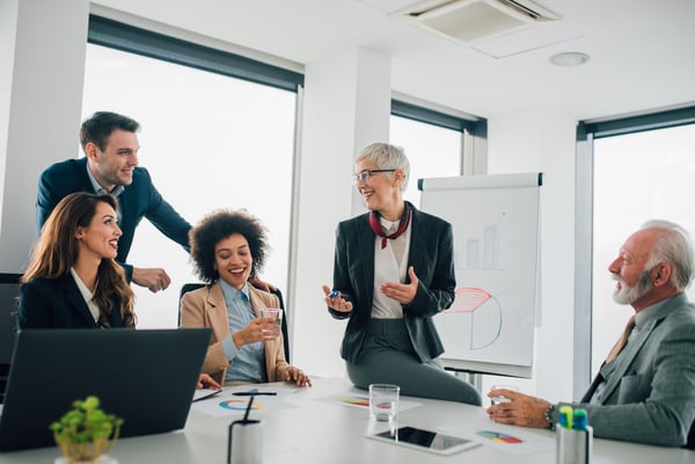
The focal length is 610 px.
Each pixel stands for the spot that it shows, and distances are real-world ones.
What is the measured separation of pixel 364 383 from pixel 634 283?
3.18ft

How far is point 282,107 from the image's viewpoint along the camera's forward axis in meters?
4.32

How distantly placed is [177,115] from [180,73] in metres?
0.27

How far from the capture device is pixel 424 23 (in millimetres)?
3482

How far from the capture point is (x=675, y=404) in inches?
59.0

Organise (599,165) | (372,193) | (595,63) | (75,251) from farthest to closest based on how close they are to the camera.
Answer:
1. (599,165)
2. (595,63)
3. (372,193)
4. (75,251)

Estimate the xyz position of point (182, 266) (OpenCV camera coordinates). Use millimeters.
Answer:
(-1011, 209, 3766)

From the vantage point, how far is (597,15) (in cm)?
333

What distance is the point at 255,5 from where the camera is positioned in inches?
131

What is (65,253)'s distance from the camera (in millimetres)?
2072

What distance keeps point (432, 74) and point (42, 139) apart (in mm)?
2637

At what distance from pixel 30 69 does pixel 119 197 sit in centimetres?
70

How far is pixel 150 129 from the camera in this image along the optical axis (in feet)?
12.0

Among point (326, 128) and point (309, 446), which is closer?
point (309, 446)

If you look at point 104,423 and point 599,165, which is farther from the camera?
point 599,165

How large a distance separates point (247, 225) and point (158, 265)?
130 centimetres

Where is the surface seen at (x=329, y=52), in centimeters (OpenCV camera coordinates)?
(-12, -118, 404)

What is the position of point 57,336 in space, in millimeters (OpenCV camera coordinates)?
(-562, 203, 1190)

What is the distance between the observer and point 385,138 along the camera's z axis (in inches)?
161

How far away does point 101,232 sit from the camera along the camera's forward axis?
7.04 ft

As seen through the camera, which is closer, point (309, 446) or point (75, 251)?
point (309, 446)

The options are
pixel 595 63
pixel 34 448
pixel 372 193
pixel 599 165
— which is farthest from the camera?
pixel 599 165

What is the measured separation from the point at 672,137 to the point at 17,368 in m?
5.18
